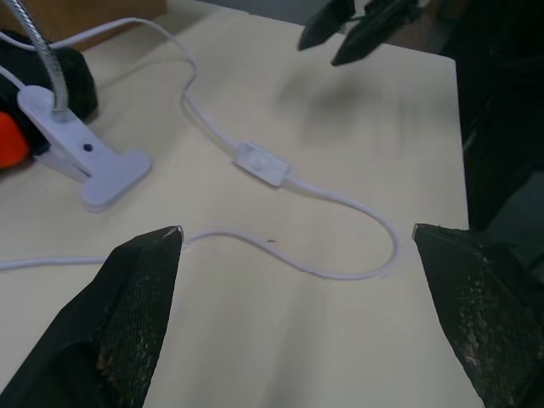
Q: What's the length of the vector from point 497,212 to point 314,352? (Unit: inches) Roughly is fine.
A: 35
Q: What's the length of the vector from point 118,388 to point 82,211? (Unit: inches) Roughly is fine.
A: 10
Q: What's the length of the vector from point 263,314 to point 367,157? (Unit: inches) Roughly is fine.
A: 8
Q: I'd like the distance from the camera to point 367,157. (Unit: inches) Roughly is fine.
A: 14
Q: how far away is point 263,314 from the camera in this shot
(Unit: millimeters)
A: 226
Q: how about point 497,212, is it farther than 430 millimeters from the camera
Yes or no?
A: Yes
